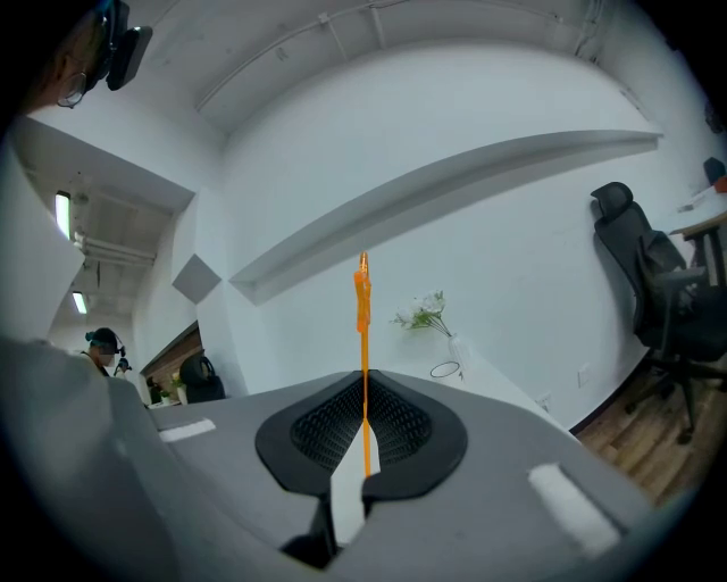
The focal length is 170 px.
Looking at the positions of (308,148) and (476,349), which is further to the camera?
(308,148)

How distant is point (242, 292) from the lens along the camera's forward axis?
0.858m

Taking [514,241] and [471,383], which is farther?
[514,241]

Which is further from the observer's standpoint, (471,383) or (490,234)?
(490,234)

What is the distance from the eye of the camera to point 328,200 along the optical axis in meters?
0.643

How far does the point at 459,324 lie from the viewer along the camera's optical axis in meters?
0.613

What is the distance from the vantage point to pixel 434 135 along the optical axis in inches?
21.36

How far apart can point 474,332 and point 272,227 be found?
980 millimetres

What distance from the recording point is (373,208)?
717 millimetres

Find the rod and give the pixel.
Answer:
(364, 341)

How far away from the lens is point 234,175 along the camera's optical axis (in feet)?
3.013

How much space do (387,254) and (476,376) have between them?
559 mm

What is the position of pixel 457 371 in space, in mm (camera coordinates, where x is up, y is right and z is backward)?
(-203, 225, -364)

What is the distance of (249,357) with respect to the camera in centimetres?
73.7

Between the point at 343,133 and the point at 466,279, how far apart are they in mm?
885

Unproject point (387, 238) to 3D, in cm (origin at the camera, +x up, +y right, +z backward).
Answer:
(21.5, 10.1, -72.6)

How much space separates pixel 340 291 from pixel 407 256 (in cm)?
33.1

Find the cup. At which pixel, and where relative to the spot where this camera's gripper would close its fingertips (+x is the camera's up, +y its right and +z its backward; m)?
[445, 368], offset (-0.161, 0.220, -0.296)

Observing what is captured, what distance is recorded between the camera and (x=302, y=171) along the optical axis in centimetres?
71.1
